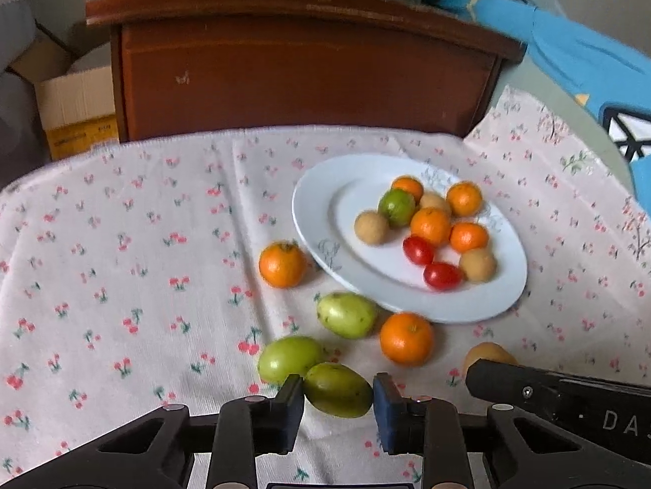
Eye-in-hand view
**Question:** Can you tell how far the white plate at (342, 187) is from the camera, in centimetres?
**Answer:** The depth is 32.2cm.

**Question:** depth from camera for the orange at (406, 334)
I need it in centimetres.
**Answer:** Roughly 21.1cm from the viewpoint.

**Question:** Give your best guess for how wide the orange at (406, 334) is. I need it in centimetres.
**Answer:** I'd say 3.2cm.

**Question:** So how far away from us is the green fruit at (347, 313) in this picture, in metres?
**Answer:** Somewhere near 0.218m.

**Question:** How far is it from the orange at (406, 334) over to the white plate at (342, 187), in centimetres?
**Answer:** Roughly 16.6cm.

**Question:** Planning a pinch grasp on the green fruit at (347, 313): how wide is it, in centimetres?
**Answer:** It measures about 3.6cm.

